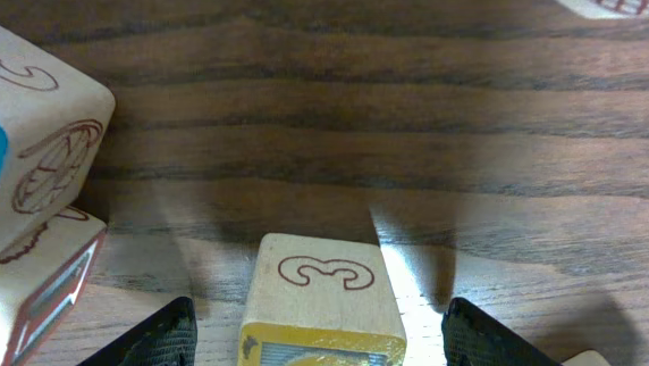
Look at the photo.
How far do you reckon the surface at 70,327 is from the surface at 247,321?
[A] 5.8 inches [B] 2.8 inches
B
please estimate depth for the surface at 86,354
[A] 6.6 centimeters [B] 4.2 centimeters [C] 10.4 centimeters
C
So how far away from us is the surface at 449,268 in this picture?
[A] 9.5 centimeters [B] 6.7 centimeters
A
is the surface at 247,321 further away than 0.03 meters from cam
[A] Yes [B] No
A
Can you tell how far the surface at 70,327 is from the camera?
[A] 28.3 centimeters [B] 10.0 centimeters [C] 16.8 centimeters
B
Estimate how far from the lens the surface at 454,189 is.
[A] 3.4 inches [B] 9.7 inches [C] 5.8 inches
A
